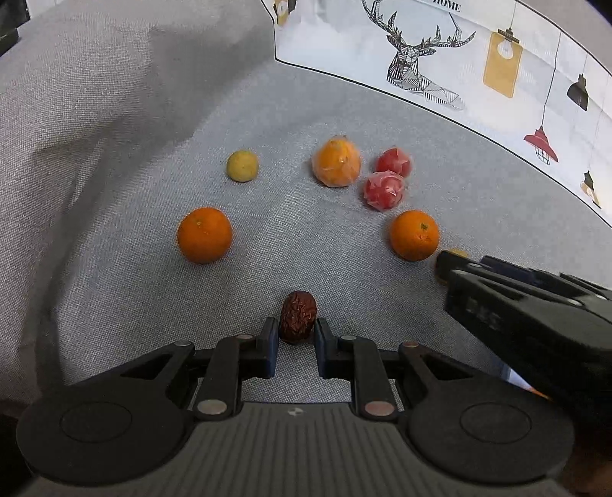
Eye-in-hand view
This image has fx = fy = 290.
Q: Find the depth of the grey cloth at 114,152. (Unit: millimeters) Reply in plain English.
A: In this image, the depth of the grey cloth at 114,152 is roughly 164 millimeters.
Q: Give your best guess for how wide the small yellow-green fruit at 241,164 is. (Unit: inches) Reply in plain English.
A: In reality, the small yellow-green fruit at 241,164 is 1.1 inches wide.
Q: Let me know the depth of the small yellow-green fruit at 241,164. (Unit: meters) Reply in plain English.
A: From the viewpoint of this photo, the small yellow-green fruit at 241,164 is 0.217 meters away.
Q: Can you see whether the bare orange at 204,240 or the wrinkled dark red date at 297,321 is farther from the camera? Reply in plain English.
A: From the camera's viewpoint, the farther of the bare orange at 204,240 and the wrinkled dark red date at 297,321 is the bare orange.
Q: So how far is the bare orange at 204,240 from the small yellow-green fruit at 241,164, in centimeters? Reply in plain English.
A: The distance separating the bare orange at 204,240 and the small yellow-green fruit at 241,164 is roughly 7.6 centimeters.
